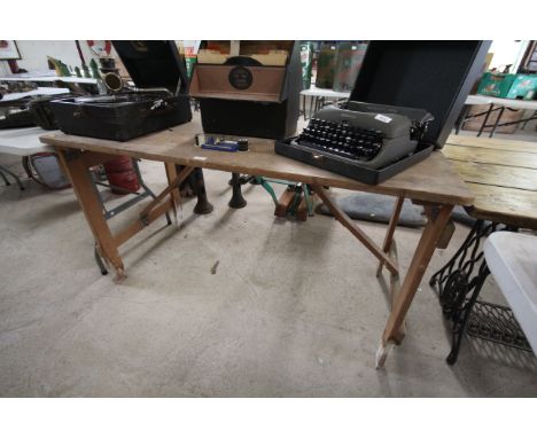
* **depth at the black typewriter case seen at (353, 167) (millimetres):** 701
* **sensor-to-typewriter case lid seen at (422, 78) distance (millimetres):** 955
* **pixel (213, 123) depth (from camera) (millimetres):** 1020
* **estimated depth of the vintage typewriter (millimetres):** 760
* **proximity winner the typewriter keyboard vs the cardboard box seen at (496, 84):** typewriter keyboard
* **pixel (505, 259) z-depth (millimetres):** 682
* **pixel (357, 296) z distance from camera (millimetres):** 1266
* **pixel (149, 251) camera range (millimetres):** 1503
